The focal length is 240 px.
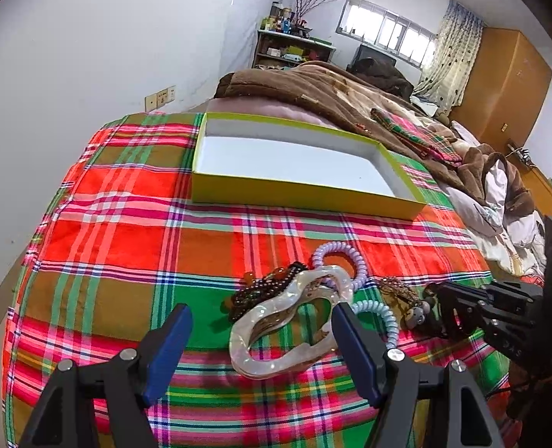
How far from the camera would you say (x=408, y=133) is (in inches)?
27.16

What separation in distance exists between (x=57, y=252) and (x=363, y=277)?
0.861 ft

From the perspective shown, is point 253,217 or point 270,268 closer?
point 270,268

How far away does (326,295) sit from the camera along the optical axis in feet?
0.548

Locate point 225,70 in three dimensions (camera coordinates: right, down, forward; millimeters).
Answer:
(-370, -1214, 1552)

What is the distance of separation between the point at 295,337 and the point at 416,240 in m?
0.203

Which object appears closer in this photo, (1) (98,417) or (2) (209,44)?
(1) (98,417)

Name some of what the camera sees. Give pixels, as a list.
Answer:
- dark beaded bracelet (264, 291)

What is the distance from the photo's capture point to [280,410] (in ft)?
0.364

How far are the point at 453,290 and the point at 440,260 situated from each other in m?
0.088

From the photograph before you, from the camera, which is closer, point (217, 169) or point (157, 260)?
point (157, 260)

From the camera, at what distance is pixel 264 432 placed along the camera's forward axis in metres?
0.099

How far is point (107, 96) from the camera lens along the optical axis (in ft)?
2.214

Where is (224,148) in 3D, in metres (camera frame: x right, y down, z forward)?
(-0.065, -0.098, 0.289)

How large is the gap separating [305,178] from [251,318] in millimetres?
196

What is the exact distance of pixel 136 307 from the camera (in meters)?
0.130

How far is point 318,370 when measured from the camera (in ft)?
0.444

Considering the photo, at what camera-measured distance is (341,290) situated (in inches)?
5.74
